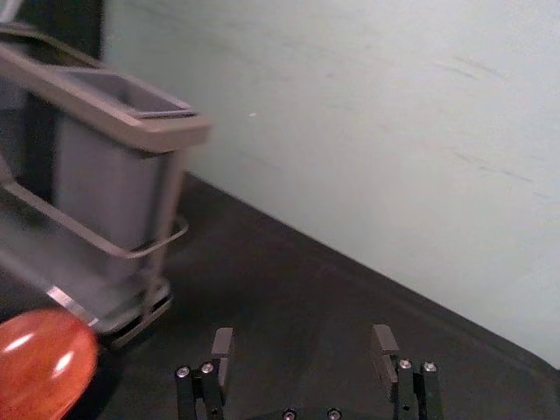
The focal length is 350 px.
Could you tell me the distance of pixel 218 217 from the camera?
0.406 meters

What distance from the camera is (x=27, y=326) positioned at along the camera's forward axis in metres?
0.214

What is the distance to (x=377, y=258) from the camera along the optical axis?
0.780m

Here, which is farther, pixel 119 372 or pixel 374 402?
pixel 374 402

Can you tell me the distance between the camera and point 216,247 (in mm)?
363

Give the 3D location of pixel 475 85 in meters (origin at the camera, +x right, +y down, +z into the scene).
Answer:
(0.338, -0.216, 0.588)

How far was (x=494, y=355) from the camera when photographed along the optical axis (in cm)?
36.1

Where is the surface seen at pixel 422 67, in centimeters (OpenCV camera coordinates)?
(25.4, -25.4, 60.8)

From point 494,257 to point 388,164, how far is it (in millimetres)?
281

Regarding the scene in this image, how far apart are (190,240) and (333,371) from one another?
0.187 m

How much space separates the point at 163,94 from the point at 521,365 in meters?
0.434

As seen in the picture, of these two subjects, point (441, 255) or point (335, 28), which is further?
point (441, 255)

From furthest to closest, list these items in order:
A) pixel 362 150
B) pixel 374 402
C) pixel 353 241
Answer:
pixel 353 241 > pixel 362 150 > pixel 374 402

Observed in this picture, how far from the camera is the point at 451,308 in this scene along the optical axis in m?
0.752

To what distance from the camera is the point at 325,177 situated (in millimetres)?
752

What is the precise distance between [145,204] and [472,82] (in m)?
0.599

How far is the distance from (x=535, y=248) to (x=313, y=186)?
17.52 inches

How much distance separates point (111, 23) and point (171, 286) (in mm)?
798

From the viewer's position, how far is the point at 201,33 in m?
0.743

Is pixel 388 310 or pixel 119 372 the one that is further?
pixel 388 310

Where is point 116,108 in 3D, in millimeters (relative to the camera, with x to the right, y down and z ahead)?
(-83, -52, 174)

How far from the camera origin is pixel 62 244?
0.254 m

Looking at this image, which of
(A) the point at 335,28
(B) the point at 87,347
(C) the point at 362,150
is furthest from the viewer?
(C) the point at 362,150
